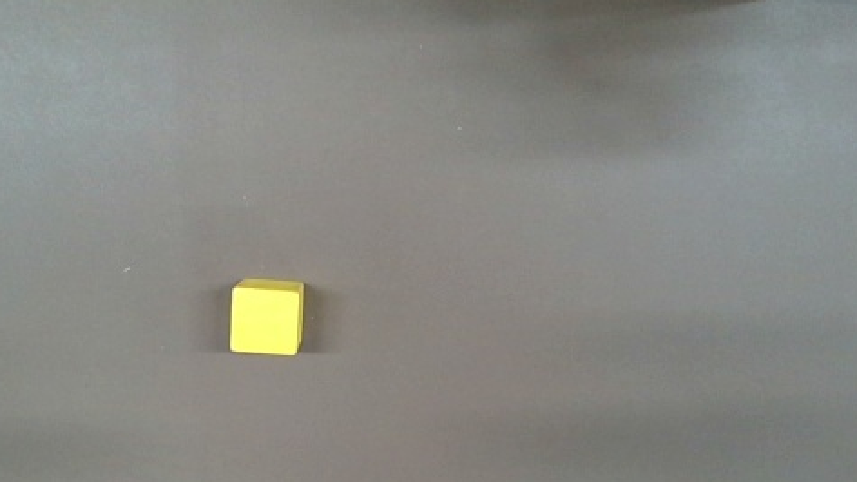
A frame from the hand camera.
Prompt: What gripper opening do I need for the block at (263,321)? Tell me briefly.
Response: The real width of the block at (263,321) is roughly 0.055 m.

